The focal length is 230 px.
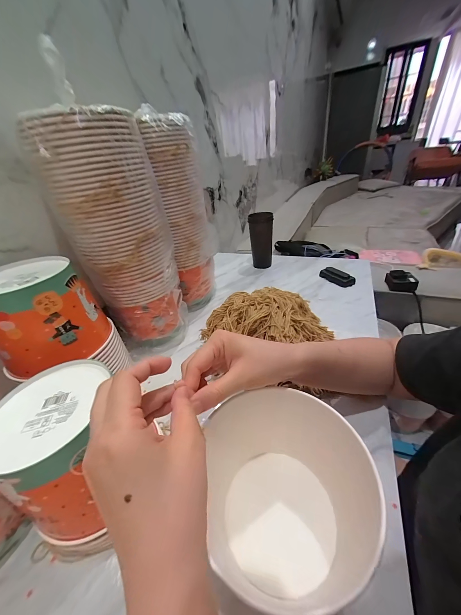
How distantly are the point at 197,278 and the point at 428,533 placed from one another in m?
0.547

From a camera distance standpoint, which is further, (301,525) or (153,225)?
(153,225)

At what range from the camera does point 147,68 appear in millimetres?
601

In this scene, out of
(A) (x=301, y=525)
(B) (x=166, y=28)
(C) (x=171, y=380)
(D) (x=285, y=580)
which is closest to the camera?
(D) (x=285, y=580)

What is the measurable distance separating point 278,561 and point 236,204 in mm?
1168

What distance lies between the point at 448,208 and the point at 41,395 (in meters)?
2.752

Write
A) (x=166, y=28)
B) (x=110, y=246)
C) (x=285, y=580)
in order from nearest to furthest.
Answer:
(x=285, y=580) < (x=110, y=246) < (x=166, y=28)

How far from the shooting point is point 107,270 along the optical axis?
1.408 feet

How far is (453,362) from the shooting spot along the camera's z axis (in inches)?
10.64

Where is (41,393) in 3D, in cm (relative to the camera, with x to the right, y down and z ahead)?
(-22.5, 10.2, 27.5)

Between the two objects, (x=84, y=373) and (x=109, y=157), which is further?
(x=109, y=157)

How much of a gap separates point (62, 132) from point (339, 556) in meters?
0.614

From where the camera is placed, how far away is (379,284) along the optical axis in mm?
929

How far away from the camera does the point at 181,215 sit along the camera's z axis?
534mm

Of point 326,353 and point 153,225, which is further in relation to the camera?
point 153,225

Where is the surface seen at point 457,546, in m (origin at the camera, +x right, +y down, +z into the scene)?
(0.183, 0.193, 0.187)

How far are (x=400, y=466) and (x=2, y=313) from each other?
0.777m

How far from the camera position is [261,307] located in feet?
1.387

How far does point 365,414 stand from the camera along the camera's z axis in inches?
14.47

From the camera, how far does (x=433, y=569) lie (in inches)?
7.84

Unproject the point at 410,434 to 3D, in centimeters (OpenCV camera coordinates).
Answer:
(66.9, 47.4, 86.2)

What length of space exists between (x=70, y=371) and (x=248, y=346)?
0.233 m

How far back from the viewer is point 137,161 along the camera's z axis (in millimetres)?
389
